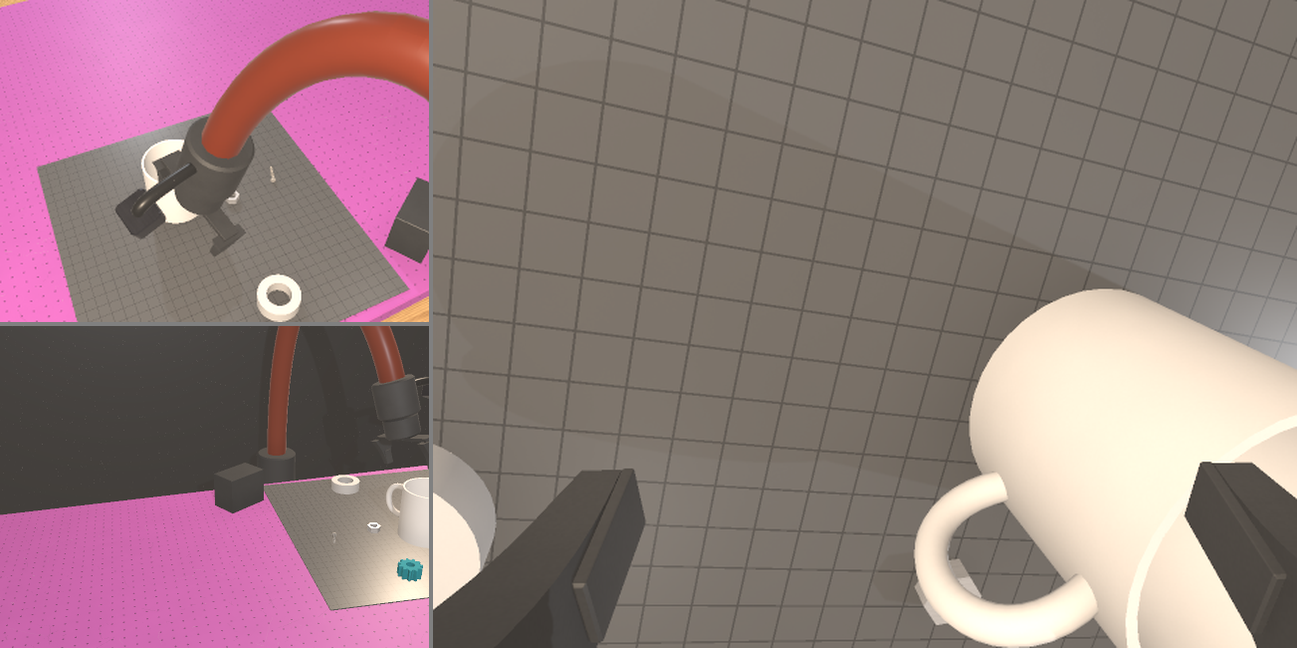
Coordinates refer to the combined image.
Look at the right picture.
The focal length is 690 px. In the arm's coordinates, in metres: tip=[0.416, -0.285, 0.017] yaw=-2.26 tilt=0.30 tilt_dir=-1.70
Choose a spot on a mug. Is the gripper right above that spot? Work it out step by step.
Mug: at (1111, 470)
Where the gripper would land: (820, 329)
Gap right in the picture ≈ 0.057 m
Gap up in the picture ≈ -0.017 m
Picture right, in the arm's axes = (cos(yaw), sin(yaw)) = (cos(-2.26), sin(-2.26)) = (-0.636, -0.772)
Picture up, in the arm's axes = (-sin(yaw), cos(yaw)) = (0.772, -0.636)
Move = gap right * picture right + gap up * picture up = 0.057 * (-0.636, -0.772) + (-0.017) * (0.772, -0.636) = (-0.049, -0.033) m
Goal = tip + move = (0.416, -0.285) + (-0.049, -0.033) = (0.367, -0.318) m
Length of the move = sqrt((-0.049)^2 + (-0.033)^2) = 0.059 m
Lined up (within 0.02 m)? 0.059 >= 0.02, so no
